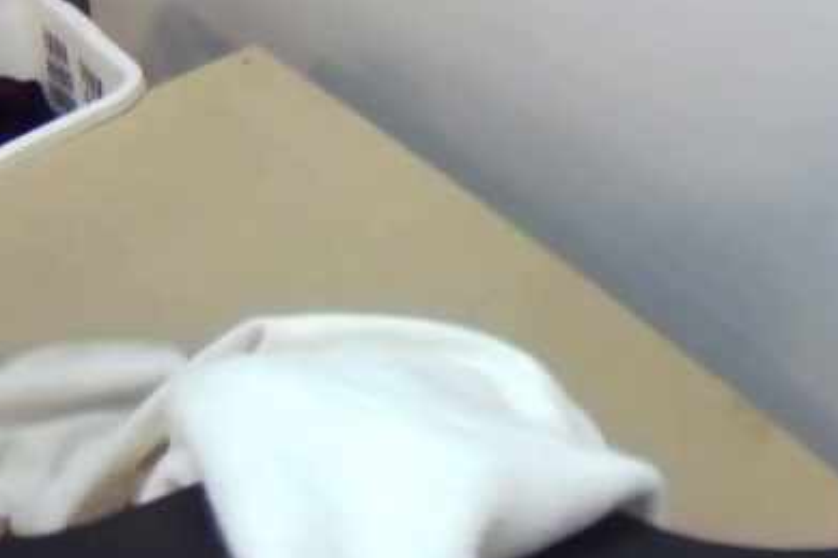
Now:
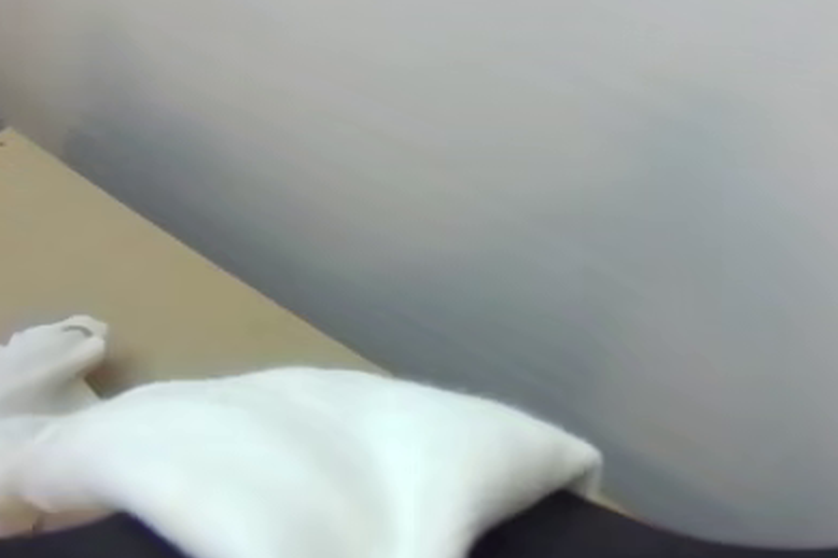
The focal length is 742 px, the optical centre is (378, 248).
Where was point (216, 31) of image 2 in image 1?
out of view
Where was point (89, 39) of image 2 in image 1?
out of view
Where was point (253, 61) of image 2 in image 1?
out of view
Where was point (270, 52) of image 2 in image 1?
out of view
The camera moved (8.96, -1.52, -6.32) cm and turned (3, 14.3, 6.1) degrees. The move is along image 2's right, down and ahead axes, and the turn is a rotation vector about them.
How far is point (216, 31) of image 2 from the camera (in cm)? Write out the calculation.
Match in image 1: out of view, so can't triangulate
Depth: about 70.6 cm
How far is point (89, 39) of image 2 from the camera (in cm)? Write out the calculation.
Match in image 1: out of view, so can't triangulate
Depth: about 83.5 cm
